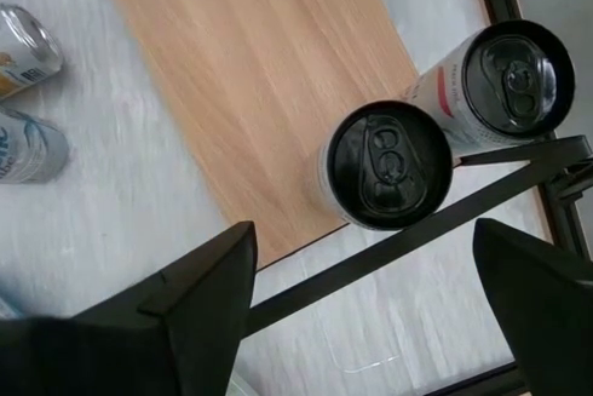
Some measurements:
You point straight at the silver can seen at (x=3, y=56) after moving 24.4 cm left and 3.9 cm up.
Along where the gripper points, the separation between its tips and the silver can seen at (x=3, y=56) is 19.9 cm.
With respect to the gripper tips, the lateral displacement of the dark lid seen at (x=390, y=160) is 1.6 cm right.
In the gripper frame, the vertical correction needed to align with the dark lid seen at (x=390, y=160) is 0.5 cm up.
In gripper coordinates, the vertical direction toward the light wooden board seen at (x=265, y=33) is up.
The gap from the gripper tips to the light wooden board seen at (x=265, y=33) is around 25.4 cm.
